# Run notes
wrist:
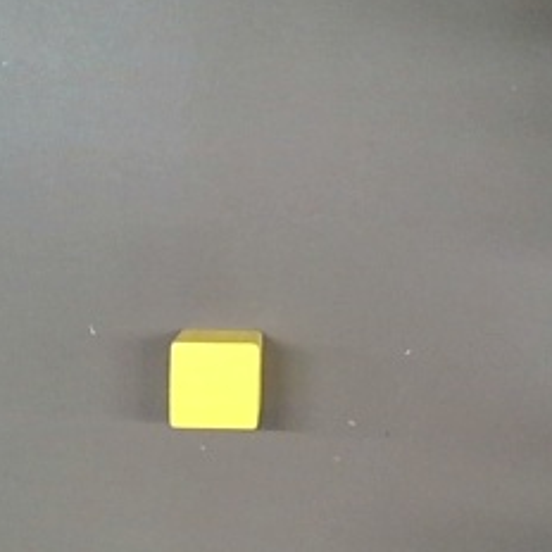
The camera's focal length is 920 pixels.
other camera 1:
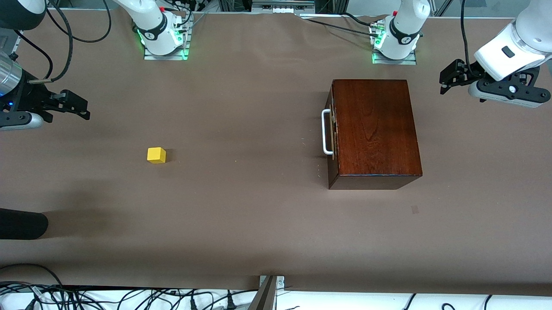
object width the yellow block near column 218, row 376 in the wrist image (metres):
0.05
